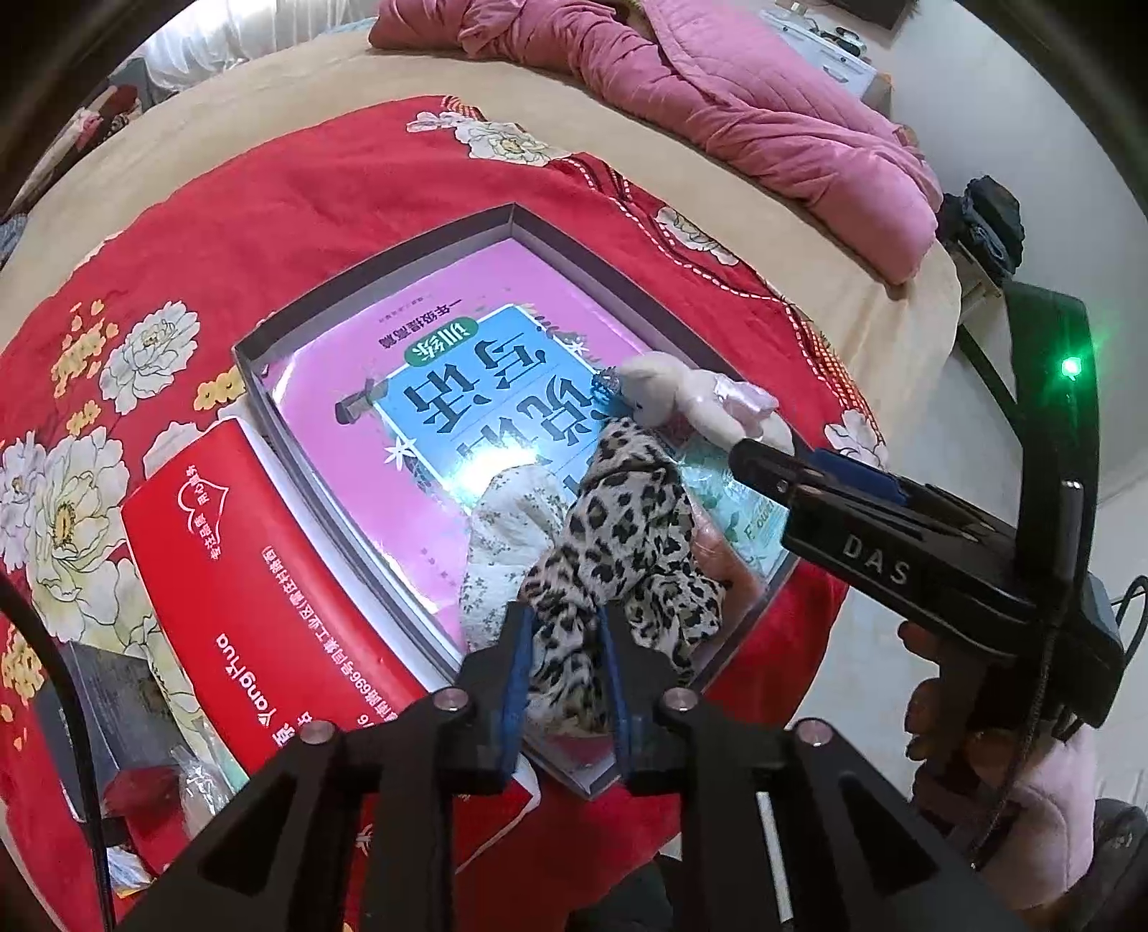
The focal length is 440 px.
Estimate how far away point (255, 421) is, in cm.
20.8
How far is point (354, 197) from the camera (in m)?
0.281
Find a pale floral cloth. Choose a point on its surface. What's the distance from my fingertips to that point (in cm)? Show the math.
Where the fingertips would meet: at (568, 615), depth ~ 13.1 cm
Pale floral cloth: at (503, 531), depth ~ 15.9 cm
Ahead = object depth - fingertip depth = 15.9 - 13.1 = 2.8 cm
Right of the fingertips ~ -2.4 cm
Down from the fingertips ~ -2.4 cm
Straight-line distance = sqrt(ahead**2 + right**2 + down**2) = sqrt(2.8**2 + (-2.4)**2 + (-2.4)**2) = 4.4 cm
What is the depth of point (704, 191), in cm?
39.7
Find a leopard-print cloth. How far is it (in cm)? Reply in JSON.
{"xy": [625, 545], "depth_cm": 13.6}
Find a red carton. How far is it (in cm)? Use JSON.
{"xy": [237, 574], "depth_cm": 11.0}
